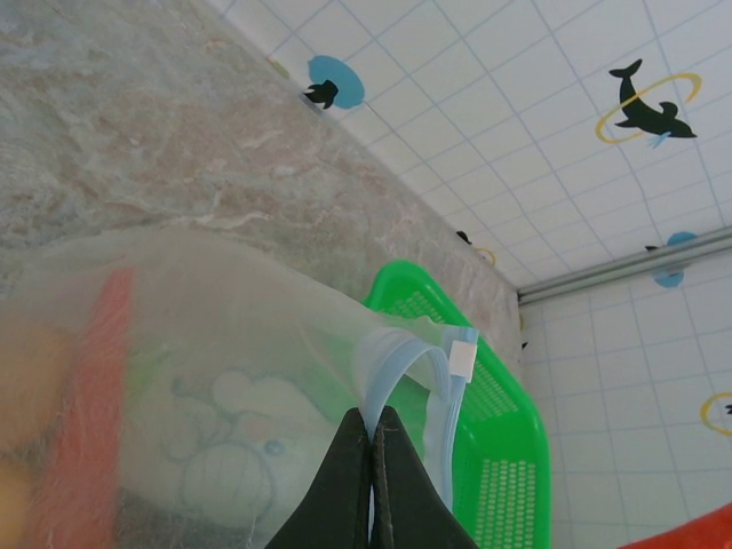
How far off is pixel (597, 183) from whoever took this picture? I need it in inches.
It's 28.4in away.

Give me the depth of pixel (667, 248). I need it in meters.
Close to 0.827m.

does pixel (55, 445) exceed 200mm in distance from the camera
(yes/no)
yes

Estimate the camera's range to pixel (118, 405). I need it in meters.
Roughly 0.275m from the viewpoint.

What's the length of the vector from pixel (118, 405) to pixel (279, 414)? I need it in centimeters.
Roughly 9.9cm in a straight line.

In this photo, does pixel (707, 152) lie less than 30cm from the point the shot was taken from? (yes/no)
no

